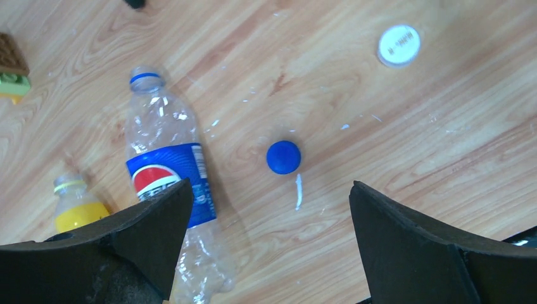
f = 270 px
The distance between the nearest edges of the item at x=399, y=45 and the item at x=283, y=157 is 9.6 centimeters.
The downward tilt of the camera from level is 71°.
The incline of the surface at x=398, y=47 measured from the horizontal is 1°.
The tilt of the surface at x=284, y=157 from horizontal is 10°.
